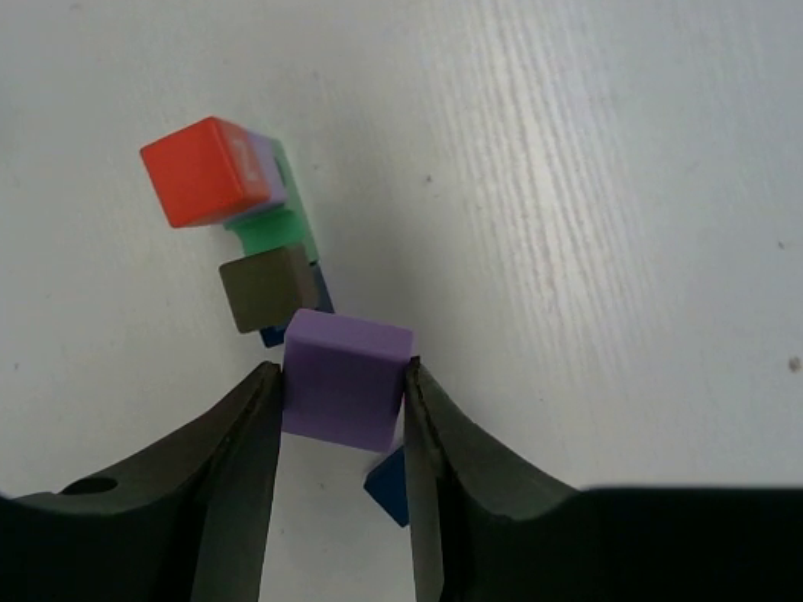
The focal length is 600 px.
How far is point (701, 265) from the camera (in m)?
0.268
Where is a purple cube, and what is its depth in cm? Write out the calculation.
Position in the image: (344, 361)
Opposite edges: (328, 440), (354, 319)
Span in pixels = sqrt((354 - 328)^2 + (440 - 319)^2) = 124 px
Real span: about 3.1 cm
Distance from the camera = focal length * real span / span in pixels = 600 * 3.1 / 124 = 15.0 cm
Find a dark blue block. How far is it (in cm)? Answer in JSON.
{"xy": [385, 483], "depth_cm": 29.5}
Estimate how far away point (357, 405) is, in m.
0.144
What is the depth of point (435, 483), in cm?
8.3
